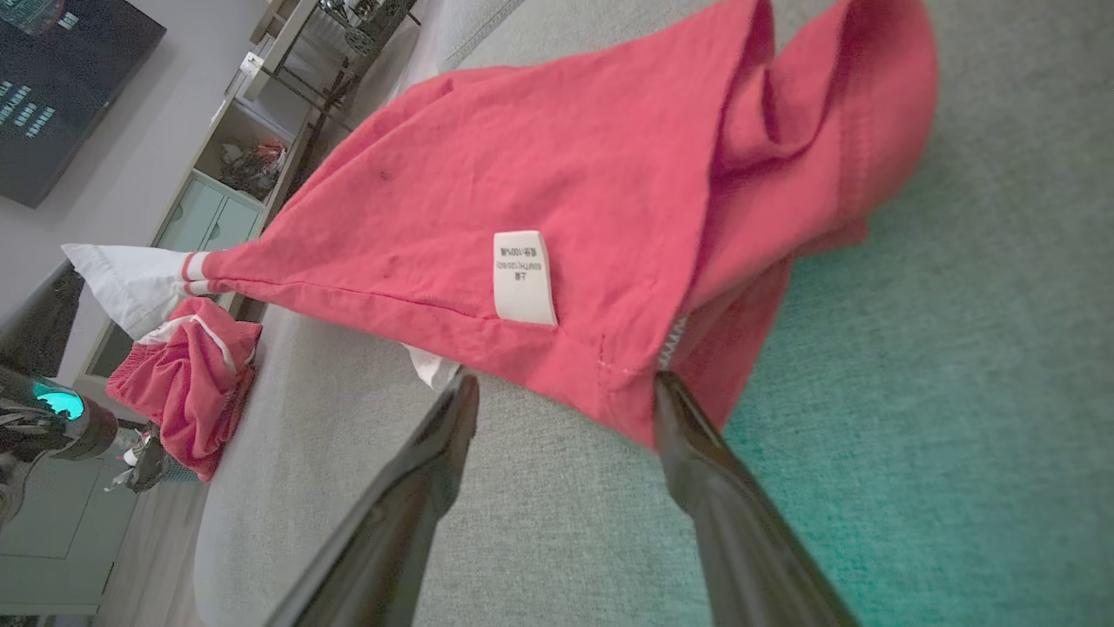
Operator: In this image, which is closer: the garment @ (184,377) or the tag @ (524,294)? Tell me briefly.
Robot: Looks like the tag.
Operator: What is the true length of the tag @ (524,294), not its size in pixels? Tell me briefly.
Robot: It's about 3.2 centimetres long.
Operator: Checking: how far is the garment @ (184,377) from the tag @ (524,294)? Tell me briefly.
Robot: Roughly 43.1 centimetres in a straight line.
